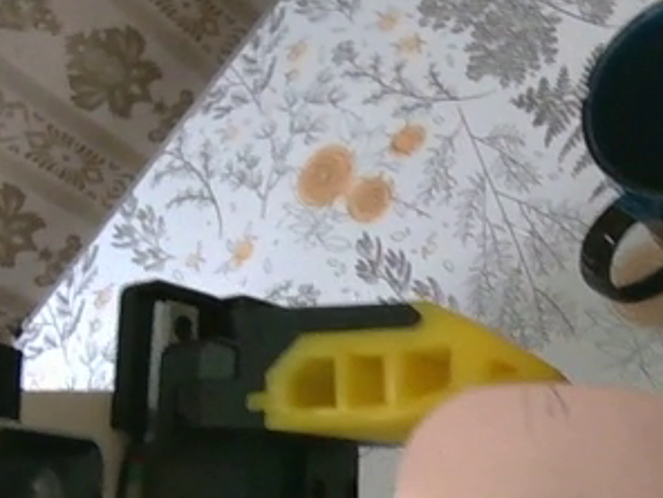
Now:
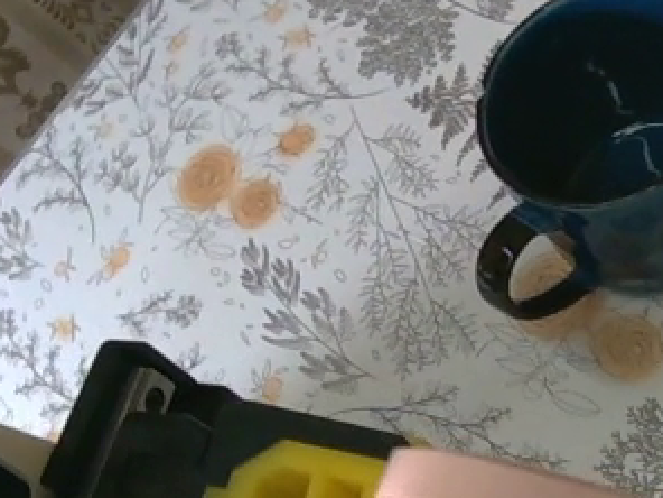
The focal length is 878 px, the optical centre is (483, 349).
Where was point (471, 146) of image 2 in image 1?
[573, 144]
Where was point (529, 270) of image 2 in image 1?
[629, 257]
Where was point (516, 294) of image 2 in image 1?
[617, 280]
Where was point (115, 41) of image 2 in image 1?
[239, 51]
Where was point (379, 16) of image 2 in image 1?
[486, 23]
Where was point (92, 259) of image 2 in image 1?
[220, 251]
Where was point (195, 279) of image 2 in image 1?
[314, 269]
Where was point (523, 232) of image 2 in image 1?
[624, 220]
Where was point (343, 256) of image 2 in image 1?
[452, 248]
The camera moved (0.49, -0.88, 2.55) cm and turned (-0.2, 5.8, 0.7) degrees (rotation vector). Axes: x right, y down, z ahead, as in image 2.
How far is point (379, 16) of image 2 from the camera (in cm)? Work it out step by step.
Same point in image 1: (486, 23)
Lens distortion: small
With the camera's turn undone = (486, 23) rotated by (0.2, -5.8, -0.7) degrees = (393, 18)
Disparity in x = 393 − 379 = 14 px
Pixels from centre = 393 − 483 = -90 px
Depth = (focal length × move right − pixels from centre × move ahead) ÷ disparity = (878 × 0.49 − (-90) × 2.55) ÷ 14 = (430.22 − (-229.5)) ÷ 14 = 659.72 ÷ 14 = 47.1 cm
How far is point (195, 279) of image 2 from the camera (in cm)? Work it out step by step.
Same point in image 1: (314, 269)
Lens distortion: small
With the camera's turn undone = (314, 269) rotated by (0.2, -5.8, -0.7) degrees = (219, 267)
Disparity in x = 219 − 195 = 24 px
Pixels from centre = 219 − 483 = -264 px
Depth = (focal length × move right − pixels from centre × move ahead) ÷ disparity = (878 × 0.49 − (-264) × 2.55) ÷ 24 = (430.22 − (-673.2)) ÷ 24 = 1103.42 ÷ 24 = 46.0 cm
